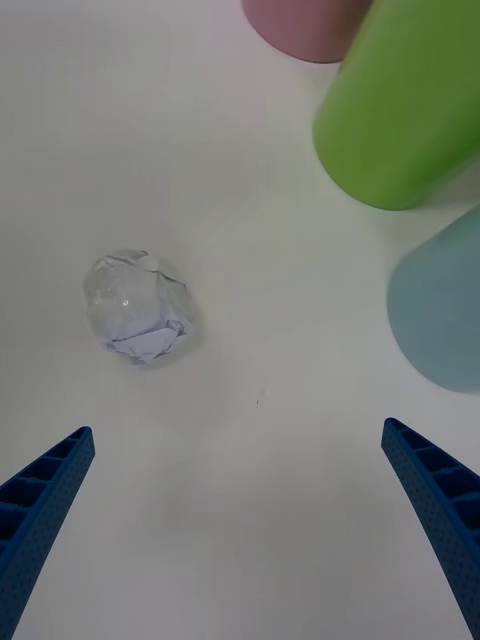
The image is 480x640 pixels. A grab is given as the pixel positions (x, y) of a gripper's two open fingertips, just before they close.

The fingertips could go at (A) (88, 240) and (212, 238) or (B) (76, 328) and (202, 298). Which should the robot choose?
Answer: B

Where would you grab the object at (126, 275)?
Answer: [[74, 311], [205, 307]]

